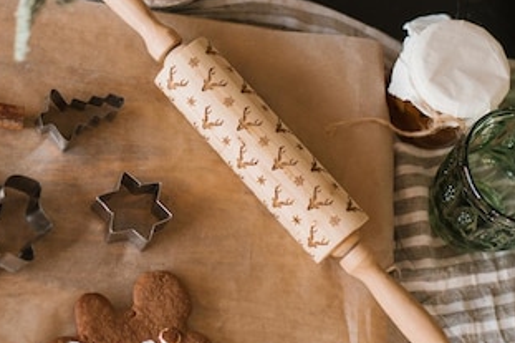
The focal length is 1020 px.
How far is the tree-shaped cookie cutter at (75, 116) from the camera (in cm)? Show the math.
Opposite edges: (53, 141), (119, 95)
True span across the view ≈ 7.2 cm
Span in the image = sqrt((119 - 53)^2 + (141 - 95)^2) = 80 px
Distance = focal length * true span / span in the image = 1020 * 7.2 / 80 = 91.8 cm
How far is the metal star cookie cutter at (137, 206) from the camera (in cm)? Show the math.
Opposite edges: (161, 184), (106, 239)
True span across the view ≈ 6.8 cm
Span in the image = sqrt((161 - 106)^2 + (239 - 184)^2) = 78 px
Distance = focal length * true span / span in the image = 1020 * 6.8 / 78 = 88.9 cm
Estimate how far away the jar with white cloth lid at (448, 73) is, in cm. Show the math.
Opposite edges: (443, 14), (443, 147)
True span across the view ≈ 12.6 cm
Span in the image = 147 - 14 = 133 px
Distance = focal length * true span / span in the image = 1020 * 12.6 / 133 = 96.6 cm
